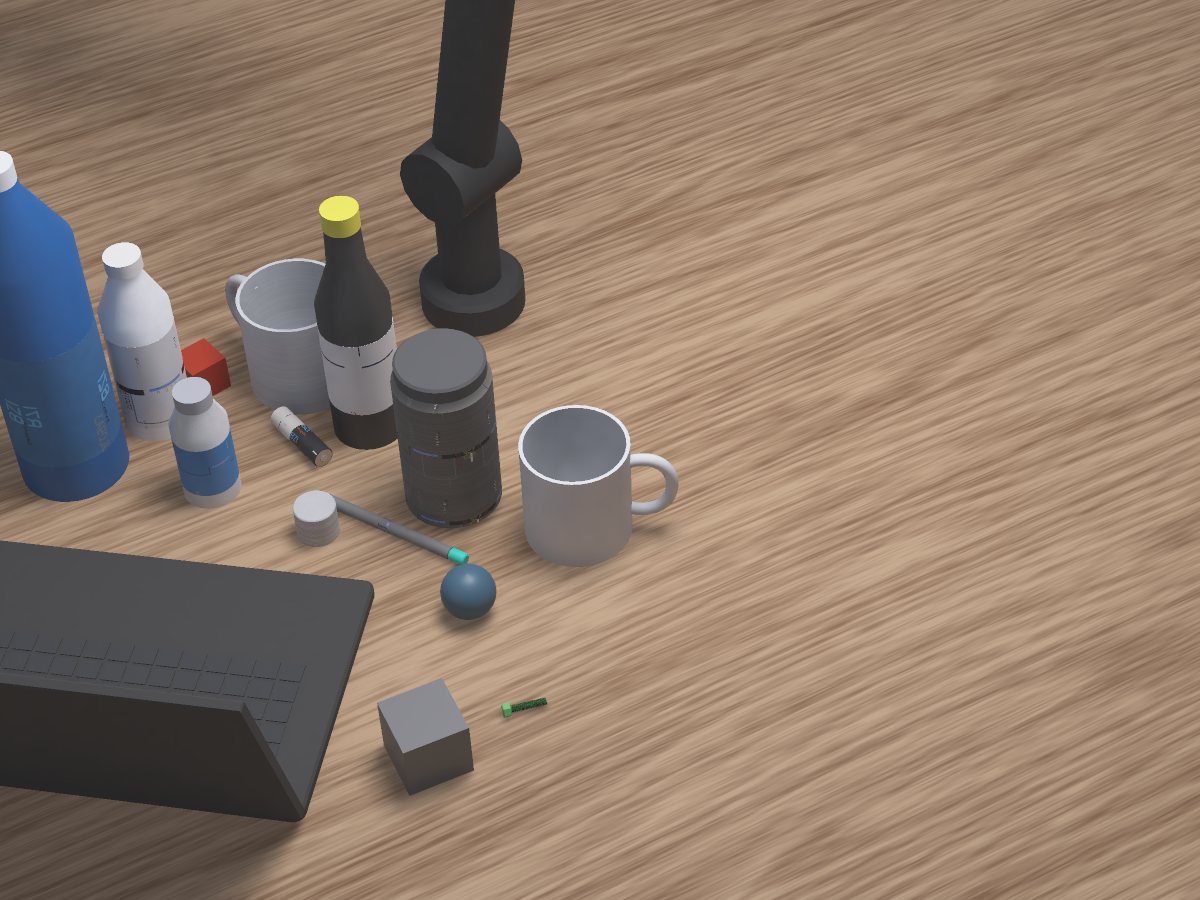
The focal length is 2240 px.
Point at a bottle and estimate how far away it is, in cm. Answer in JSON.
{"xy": [140, 343], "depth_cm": 177.9}
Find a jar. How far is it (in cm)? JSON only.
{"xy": [446, 428], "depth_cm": 169.1}
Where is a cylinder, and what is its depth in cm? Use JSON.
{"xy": [316, 518], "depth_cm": 174.8}
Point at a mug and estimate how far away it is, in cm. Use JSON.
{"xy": [588, 506], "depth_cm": 169.8}
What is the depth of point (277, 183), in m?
2.09
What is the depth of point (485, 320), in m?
1.92
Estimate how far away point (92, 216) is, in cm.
206.5
